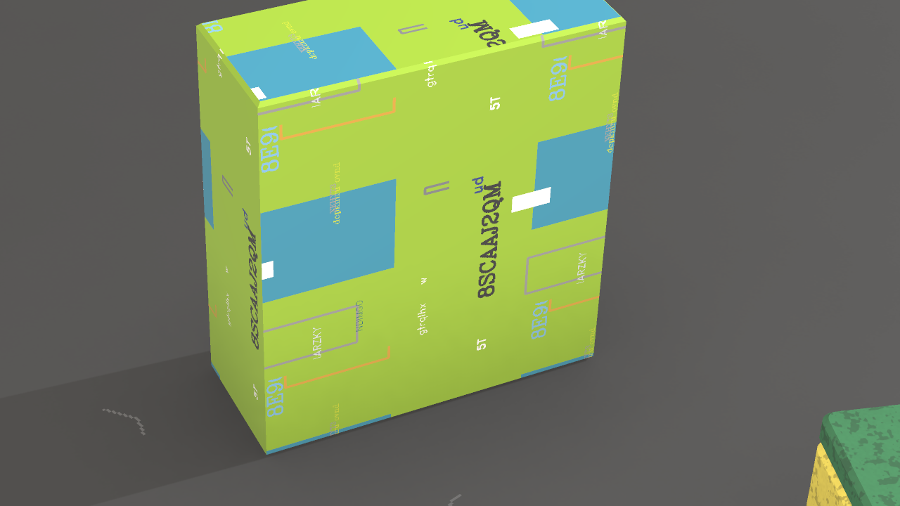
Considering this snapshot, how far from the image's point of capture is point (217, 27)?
39.7 cm

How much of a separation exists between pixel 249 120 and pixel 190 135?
13.9 cm

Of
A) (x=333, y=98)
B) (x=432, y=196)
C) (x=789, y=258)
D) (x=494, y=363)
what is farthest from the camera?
(x=789, y=258)

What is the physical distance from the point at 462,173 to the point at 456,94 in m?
0.02

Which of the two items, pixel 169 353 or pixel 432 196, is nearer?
pixel 432 196

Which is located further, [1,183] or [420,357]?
[1,183]

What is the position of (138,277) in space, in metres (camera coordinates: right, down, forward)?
(-0.070, 0.005, 0.474)

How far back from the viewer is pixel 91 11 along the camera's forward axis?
0.56 meters

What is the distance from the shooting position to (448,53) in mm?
393

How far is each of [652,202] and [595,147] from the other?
3.36 inches

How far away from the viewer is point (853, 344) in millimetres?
464

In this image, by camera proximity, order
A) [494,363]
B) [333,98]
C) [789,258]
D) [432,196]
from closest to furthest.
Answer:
1. [333,98]
2. [432,196]
3. [494,363]
4. [789,258]

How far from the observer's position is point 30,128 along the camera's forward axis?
1.704 feet

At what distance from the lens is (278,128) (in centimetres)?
38.2

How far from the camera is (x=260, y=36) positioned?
1.296 feet

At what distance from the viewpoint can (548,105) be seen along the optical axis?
1.341 feet

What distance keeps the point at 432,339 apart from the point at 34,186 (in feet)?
0.40

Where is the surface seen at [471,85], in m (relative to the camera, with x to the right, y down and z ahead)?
(0.004, -0.031, 0.397)

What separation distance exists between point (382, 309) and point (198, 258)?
7.5 centimetres

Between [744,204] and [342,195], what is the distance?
14.0cm

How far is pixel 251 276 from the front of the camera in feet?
1.33

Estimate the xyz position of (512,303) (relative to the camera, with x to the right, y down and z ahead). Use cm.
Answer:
(1.3, 1.0, 43.6)

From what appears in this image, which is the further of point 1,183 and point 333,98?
point 1,183
